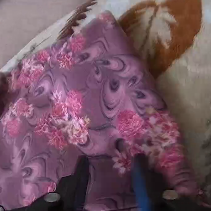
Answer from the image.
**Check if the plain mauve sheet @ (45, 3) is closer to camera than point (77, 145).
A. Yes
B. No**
B

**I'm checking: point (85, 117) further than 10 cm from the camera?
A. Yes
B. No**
A

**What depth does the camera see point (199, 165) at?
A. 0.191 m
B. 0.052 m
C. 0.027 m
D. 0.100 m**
D

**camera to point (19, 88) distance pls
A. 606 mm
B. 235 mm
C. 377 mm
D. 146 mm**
B

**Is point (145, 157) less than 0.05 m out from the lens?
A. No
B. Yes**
A

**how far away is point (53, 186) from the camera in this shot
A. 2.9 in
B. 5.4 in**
B

